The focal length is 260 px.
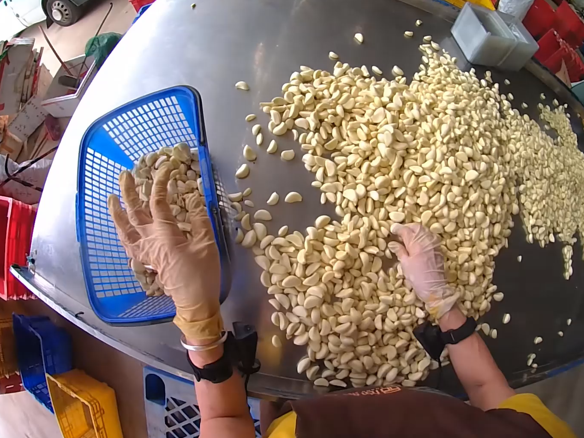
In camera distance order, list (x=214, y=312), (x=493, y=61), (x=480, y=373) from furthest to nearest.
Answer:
(x=493, y=61), (x=480, y=373), (x=214, y=312)

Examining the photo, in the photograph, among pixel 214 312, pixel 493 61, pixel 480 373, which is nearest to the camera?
pixel 214 312

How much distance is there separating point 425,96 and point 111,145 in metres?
0.675

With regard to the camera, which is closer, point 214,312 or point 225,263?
point 214,312

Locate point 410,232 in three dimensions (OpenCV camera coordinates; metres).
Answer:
(0.199, 0.024, 0.413)

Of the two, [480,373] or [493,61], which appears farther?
[493,61]

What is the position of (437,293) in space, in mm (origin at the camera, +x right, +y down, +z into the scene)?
(226, 120, 359)

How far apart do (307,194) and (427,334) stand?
1.102 feet

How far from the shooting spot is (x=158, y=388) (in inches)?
40.42

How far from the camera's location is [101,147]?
0.374m

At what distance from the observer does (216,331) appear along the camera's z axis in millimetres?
254

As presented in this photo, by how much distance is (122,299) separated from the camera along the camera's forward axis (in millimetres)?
350

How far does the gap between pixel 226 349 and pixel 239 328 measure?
0.117 ft

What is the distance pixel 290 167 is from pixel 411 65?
18.65 inches

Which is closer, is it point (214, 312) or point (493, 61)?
point (214, 312)

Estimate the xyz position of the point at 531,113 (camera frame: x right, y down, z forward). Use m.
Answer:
(0.893, -0.402, 0.619)

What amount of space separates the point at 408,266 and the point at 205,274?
1.051 ft

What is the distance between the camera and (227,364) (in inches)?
11.15

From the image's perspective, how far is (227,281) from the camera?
11.99 inches

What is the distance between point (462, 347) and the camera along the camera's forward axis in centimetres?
32.4

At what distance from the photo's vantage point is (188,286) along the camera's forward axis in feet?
0.783

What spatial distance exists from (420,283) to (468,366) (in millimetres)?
173

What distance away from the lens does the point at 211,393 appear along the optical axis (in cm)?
27.4
